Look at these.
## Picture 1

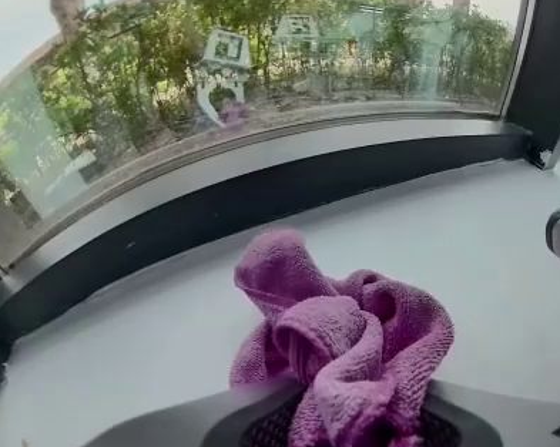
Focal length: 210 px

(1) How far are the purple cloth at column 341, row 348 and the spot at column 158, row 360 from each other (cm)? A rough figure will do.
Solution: 14 cm.
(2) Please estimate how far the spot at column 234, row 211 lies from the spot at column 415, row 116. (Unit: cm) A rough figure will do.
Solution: 27 cm.
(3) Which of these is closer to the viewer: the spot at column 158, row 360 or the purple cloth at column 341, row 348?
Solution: The purple cloth at column 341, row 348.
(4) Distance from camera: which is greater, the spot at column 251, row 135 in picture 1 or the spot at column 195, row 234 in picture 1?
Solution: The spot at column 251, row 135 in picture 1.
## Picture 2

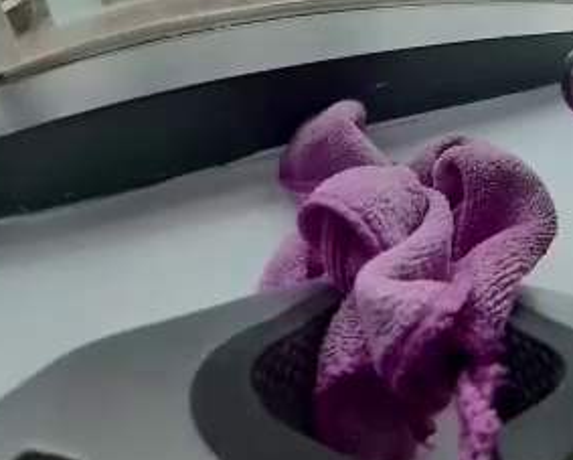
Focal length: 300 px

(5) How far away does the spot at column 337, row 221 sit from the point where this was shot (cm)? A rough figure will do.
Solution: 8 cm.
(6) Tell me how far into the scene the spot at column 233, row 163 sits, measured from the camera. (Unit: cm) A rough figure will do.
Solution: 17 cm.
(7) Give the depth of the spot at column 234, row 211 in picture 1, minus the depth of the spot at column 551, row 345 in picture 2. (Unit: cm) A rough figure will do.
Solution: 14 cm.
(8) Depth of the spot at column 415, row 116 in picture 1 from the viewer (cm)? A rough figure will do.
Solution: 26 cm.
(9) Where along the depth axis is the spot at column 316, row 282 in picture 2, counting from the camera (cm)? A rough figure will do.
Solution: 11 cm.
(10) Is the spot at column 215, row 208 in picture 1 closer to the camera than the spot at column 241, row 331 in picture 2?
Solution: No.
